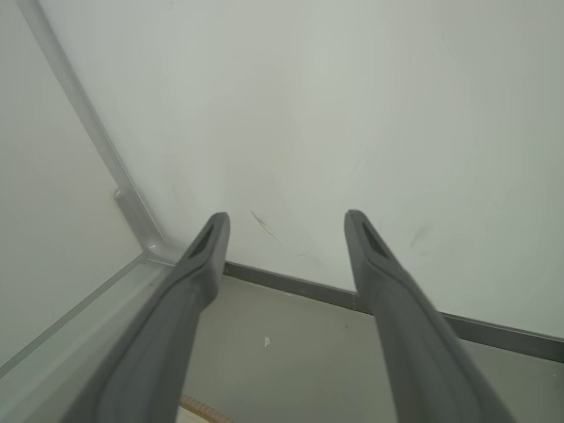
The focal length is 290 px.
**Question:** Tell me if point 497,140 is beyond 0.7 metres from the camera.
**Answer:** no

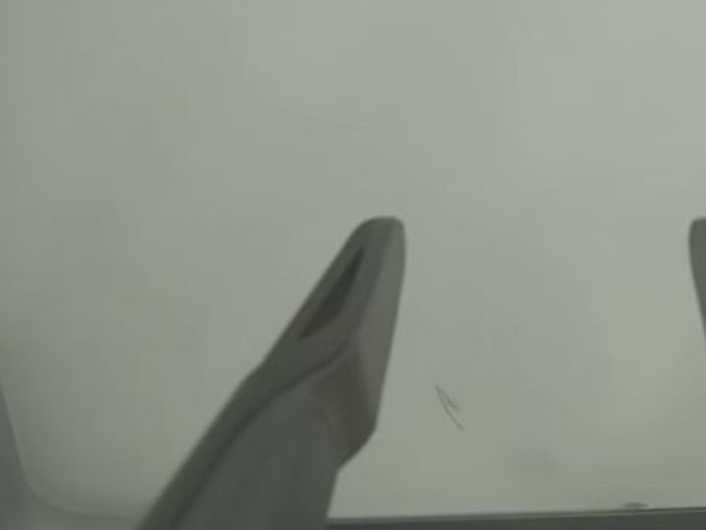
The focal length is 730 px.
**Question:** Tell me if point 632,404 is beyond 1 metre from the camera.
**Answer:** no

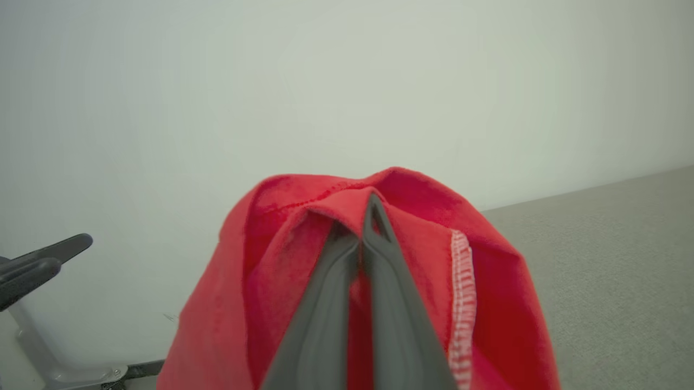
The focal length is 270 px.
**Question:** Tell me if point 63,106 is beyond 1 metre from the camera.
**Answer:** no

